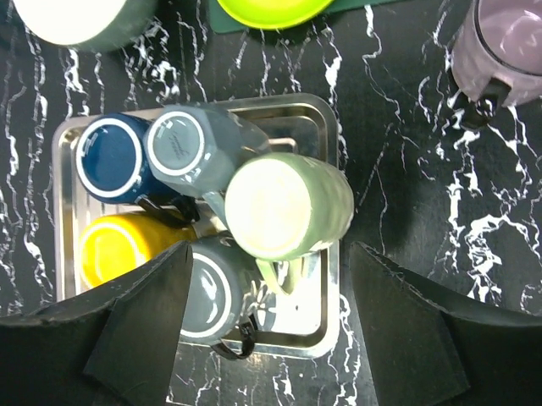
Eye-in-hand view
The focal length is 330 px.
Do you need to move left to be aligned with the yellow mug located at [117, 243]? (Y/N)
Answer:
Y
Under 0.4 metres from my fingertips to the dark blue mug located at [112, 164]? (Y/N)
Answer:
Y
Along the gripper's pointing direction, how far is the fingertip plane from the yellow mug located at [117, 243]?
Answer:
0.083 metres more.
